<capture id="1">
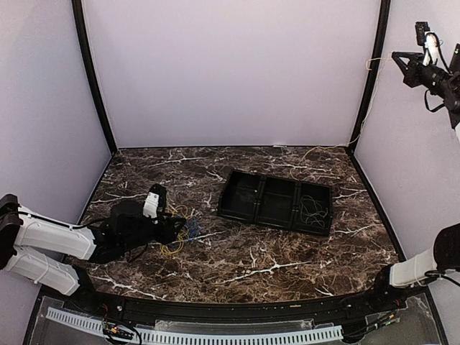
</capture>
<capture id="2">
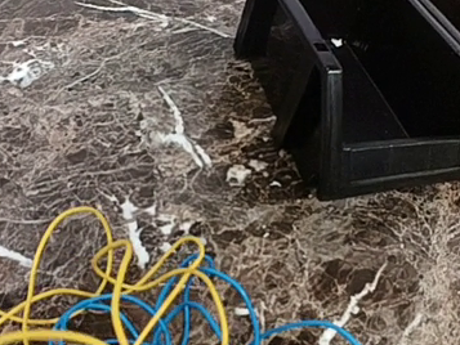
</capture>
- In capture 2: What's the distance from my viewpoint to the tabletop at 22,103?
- Roughly 0.254 meters.
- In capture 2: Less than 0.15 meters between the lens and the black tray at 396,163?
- No.
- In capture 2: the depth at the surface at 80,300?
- Roughly 0.189 meters.
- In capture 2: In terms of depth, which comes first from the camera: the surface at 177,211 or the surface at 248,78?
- The surface at 177,211.
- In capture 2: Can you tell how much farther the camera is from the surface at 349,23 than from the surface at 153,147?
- Roughly 0.097 meters.
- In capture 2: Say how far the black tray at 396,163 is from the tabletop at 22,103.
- Roughly 0.225 meters.
